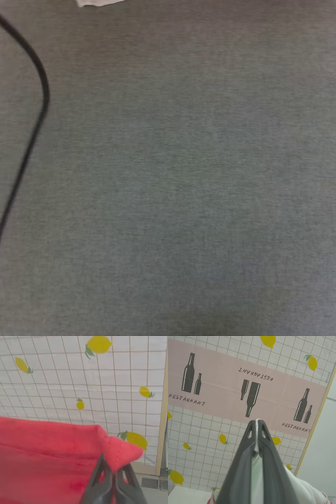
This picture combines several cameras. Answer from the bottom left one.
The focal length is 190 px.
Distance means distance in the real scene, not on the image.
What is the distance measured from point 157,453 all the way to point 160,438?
0.077 m

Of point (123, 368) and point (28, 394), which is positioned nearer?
point (123, 368)

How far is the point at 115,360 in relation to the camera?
0.584 meters

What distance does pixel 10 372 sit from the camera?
0.743 meters

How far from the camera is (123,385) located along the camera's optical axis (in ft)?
2.029

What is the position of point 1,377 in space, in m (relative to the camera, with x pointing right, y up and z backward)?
(-0.301, 0.154, -0.773)

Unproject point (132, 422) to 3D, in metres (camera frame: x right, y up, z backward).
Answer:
(0.177, -0.008, -0.683)

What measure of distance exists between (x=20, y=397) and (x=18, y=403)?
1.35 inches

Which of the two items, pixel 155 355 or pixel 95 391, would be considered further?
pixel 95 391

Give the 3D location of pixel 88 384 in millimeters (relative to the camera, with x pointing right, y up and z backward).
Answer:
(18, 117, -662)

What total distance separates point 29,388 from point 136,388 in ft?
1.289

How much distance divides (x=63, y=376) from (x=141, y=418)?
0.300 m

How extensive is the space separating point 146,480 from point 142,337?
0.539 metres

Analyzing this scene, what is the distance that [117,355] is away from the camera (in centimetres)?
57.2

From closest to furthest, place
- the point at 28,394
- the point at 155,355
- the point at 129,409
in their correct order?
the point at 155,355, the point at 129,409, the point at 28,394

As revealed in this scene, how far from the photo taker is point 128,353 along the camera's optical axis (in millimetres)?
557

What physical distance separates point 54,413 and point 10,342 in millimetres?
279

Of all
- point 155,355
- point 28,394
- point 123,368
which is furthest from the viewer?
point 28,394

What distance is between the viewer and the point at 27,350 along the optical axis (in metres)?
0.666

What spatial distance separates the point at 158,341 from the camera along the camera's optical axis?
1.682ft

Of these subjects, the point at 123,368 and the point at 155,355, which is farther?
the point at 123,368

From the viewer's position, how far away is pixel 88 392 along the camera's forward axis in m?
0.678

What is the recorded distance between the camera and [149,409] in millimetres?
633
